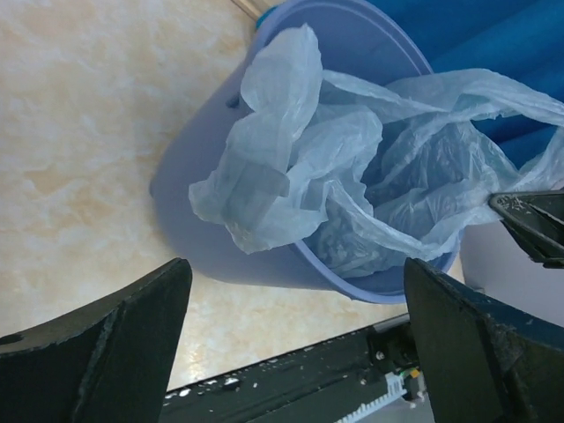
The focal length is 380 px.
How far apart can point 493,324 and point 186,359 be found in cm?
42.8

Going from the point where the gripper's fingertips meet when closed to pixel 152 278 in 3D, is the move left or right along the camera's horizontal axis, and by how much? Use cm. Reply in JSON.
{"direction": "left", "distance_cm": 4.6}

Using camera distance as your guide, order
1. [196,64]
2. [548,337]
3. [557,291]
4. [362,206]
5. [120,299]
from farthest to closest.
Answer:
1. [557,291]
2. [196,64]
3. [362,206]
4. [120,299]
5. [548,337]

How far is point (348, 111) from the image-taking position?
0.261 meters

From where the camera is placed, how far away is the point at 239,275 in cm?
36.8

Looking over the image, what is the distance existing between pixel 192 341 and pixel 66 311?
0.142m

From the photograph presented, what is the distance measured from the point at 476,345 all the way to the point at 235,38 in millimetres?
579

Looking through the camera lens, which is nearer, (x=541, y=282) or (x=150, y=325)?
(x=150, y=325)

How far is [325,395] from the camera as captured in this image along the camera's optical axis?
0.552m

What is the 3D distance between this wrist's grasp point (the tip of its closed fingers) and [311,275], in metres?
0.101

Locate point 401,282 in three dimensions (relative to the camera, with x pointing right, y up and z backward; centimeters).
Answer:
(9.9, -5.9, -31.3)

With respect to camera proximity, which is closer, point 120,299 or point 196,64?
point 120,299

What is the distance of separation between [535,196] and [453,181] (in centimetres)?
7.4

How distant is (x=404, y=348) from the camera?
64.1 cm

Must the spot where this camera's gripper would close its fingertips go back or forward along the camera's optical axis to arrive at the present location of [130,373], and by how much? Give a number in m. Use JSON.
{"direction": "back", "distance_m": 0.052}

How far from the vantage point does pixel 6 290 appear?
0.365 metres

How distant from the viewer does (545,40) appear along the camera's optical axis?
37.2 cm

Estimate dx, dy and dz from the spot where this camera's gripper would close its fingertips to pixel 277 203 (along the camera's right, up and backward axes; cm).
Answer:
(-0.8, 2.4, -4.6)

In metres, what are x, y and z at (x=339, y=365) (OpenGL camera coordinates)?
(0.089, -0.236, -0.580)

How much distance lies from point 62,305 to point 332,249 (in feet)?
0.917

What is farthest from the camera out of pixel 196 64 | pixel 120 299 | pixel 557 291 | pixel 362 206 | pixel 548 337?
pixel 557 291

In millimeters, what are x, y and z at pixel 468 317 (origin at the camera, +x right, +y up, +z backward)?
(46, -26, -91)

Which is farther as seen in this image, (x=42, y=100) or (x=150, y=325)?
(x=42, y=100)

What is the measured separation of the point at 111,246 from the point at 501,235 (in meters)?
0.788

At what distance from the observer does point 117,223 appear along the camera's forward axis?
43.3 cm

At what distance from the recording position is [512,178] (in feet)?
1.110

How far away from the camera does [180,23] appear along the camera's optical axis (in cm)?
52.1
